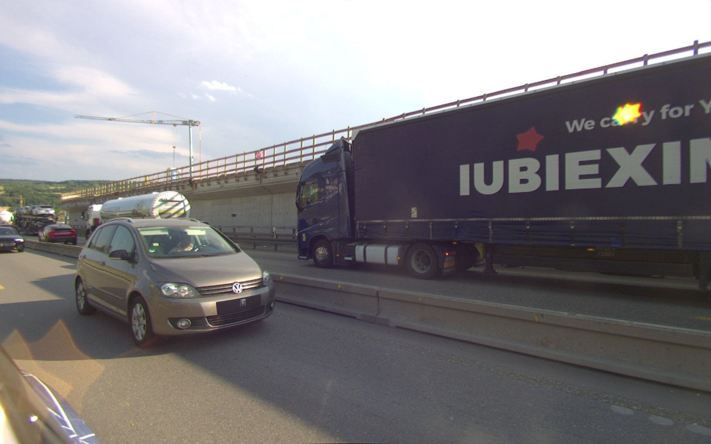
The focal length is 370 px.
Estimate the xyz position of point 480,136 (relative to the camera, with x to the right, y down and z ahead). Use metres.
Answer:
(2.92, -1.83, 8.28)

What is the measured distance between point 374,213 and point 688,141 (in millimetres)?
6488

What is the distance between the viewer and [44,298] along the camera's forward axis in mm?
7611

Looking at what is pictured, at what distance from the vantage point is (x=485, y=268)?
33.2ft

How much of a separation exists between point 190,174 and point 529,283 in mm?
29958

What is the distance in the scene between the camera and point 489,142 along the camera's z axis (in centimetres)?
813

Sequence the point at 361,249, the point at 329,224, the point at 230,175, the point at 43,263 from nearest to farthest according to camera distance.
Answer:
the point at 361,249 < the point at 329,224 < the point at 43,263 < the point at 230,175

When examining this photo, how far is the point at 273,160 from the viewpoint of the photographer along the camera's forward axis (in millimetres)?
24019

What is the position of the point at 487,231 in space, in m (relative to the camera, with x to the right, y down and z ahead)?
(3.03, 0.23, 8.12)

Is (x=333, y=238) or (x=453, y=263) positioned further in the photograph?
(x=333, y=238)

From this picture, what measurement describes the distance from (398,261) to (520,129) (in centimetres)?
422

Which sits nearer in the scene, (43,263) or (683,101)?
(683,101)

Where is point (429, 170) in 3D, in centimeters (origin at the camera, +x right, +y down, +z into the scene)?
(194, -122, 908)

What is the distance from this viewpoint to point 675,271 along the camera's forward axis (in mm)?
6064

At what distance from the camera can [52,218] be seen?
46.5m

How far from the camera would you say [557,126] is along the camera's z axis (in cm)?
723

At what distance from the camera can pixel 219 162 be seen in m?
28.8

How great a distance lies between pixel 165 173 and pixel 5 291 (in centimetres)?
2906

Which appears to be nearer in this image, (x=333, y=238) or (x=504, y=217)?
(x=504, y=217)

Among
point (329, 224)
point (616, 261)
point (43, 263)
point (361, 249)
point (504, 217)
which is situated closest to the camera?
point (616, 261)

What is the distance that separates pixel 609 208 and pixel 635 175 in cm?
67

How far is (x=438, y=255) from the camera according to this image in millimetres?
9313

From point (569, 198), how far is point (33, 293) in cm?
1154
